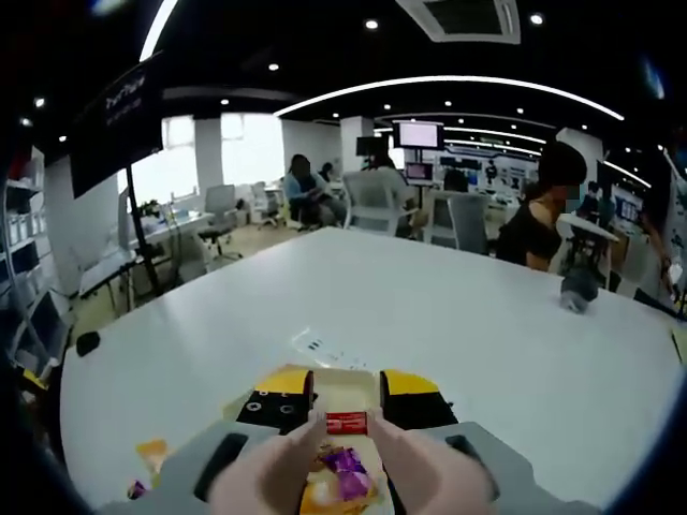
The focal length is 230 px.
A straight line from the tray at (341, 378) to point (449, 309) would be 27 cm long.
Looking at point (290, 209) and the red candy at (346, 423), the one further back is point (290, 209).
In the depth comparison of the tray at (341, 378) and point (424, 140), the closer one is the tray at (341, 378).
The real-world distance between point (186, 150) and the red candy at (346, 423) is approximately 508 cm.
